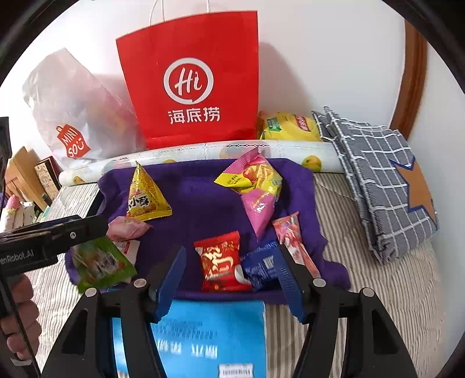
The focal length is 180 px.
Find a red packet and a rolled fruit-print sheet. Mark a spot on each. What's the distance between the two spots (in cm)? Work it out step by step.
Red packet: at (221, 262), depth ≈ 18.2 cm
Rolled fruit-print sheet: at (232, 151), depth ≈ 28.0 cm
Difference across the image ≈ 14.5 cm
Depth difference = 28.0 - 18.2 = 9.8 cm
Distance = √(difference across the image² + depth difference²) = √(14.5² + 9.8²) = 17.5 cm
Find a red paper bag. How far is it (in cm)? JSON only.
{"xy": [192, 84], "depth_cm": 23.7}
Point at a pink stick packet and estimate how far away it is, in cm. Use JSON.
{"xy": [293, 241], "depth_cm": 17.4}
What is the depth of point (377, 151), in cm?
27.1
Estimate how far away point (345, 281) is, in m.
0.169
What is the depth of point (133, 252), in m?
0.205
